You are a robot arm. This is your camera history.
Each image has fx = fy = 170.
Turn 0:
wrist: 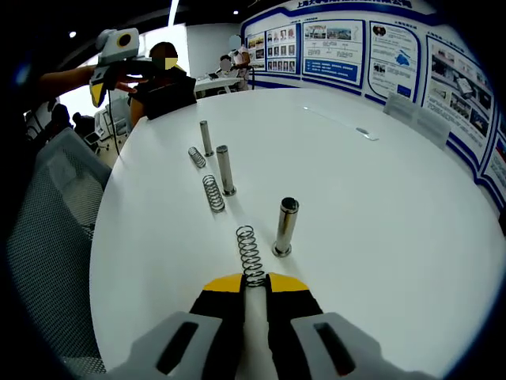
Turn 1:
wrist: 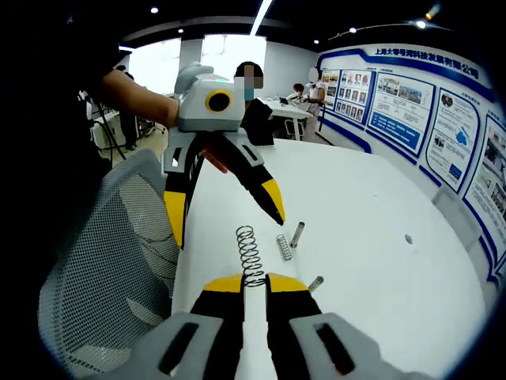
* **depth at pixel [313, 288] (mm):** 199
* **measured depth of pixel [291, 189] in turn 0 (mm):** 194
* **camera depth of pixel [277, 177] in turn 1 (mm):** 504
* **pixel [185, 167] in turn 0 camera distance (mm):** 237
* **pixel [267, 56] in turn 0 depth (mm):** 2717
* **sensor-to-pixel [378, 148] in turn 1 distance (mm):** 2048
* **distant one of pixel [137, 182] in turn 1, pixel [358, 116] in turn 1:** pixel [358, 116] in turn 1
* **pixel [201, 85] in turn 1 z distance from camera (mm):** 132
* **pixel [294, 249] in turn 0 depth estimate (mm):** 138
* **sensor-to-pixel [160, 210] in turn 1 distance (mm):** 295
